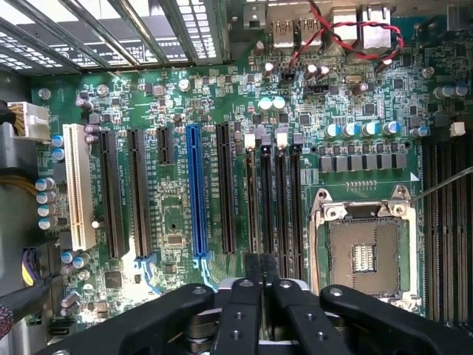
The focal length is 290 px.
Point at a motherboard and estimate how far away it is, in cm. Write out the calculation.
Location: (186, 170)
Opposite edges: (56, 186), (422, 173)
Span in pixels = sqrt((422 - 56)^2 + (186 - 173)^2) = 366 px
Physical span ≈ 26.6 cm
Depth = focal length * physical span / span in pixels = 290 * 26.6 / 366 = 21.1 cm
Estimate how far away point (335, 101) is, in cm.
20.6
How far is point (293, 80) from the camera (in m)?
0.19
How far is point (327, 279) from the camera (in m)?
0.21
